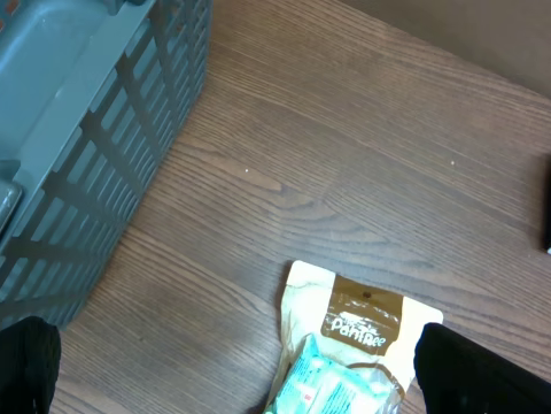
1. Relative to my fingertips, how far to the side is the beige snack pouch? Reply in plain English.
Probably 4.9 inches right.
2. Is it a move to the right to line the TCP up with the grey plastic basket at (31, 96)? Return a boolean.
false
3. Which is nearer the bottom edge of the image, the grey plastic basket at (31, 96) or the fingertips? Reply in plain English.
The fingertips are nearer the bottom of the image than the grey plastic basket at (31, 96).
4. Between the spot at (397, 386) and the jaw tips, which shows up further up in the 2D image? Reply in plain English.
In the 2D image, the jaw tips appear further up.
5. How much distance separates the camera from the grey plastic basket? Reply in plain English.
16.8 inches or so.
